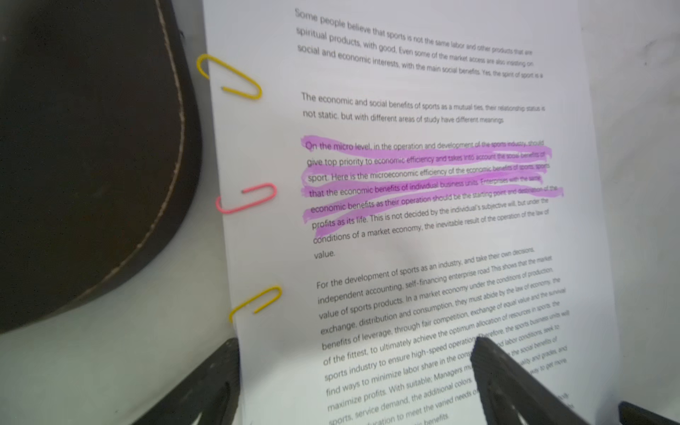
Identify the direction, left or right, in which the yellow clip located at column 204, row 56 must move to be horizontally centred in the picture.
Answer: right
Image-space vertical direction of the pink clip located at column 218, row 201 relative to the yellow clip located at column 204, row 56: up or down?
Answer: down
Tell me: right or left, which way does the pink clip located at column 218, row 201 have to move to be centred across the width of the photo?
Answer: right
